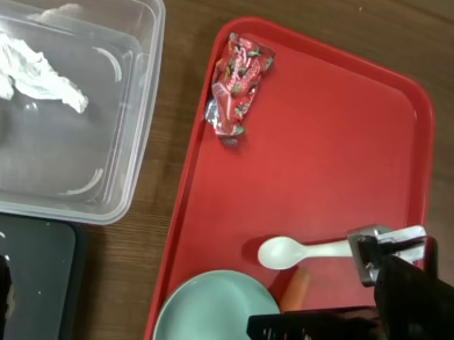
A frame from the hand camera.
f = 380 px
Would a 10 centimeters advance of the TCP along its approach vector fall short of the pale blue bowl at pixel (221,297)?
yes
How far is the white spoon at pixel (282,252) from the end of the gripper fingers (centimetres)? Round it.
roughly 31 centimeters
Is the robot's tool lined up with the red candy wrapper at pixel (244,64), allowing 3 centimeters of error?
no
How far must you still advance to be level with the red candy wrapper at pixel (244,64) (centimetres)? Round it.
roughly 33 centimeters
The red tray at pixel (324,174), left or right of the fingertips, and how much (centimetres)? Round it.
15 centimeters to the right
Estimate the sideways and vertical offset of the pale blue bowl at pixel (221,297) from the gripper's line of sight. In centimetres, please. Round it.
2 centimeters to the right, 21 centimeters down
how much further does the gripper need to advance to be level with the red tray at pixel (324,174)
In centimetres, please. Round it.
roughly 30 centimeters
